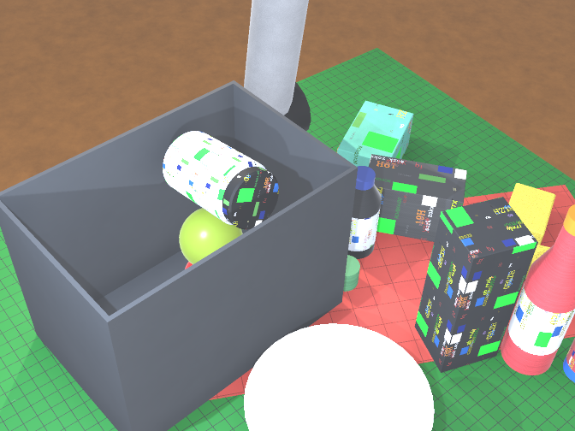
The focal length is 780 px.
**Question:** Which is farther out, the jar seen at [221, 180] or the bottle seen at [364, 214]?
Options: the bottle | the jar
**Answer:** the bottle

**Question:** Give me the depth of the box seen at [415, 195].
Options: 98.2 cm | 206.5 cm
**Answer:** 98.2 cm

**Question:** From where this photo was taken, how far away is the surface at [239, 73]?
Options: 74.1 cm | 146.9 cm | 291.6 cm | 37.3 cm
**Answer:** 291.6 cm

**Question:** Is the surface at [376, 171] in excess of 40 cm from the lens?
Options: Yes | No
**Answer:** Yes

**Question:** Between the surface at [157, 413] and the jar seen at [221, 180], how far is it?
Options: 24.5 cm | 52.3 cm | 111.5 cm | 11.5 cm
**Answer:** 24.5 cm

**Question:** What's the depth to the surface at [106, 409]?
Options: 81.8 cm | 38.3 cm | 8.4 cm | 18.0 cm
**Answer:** 81.8 cm

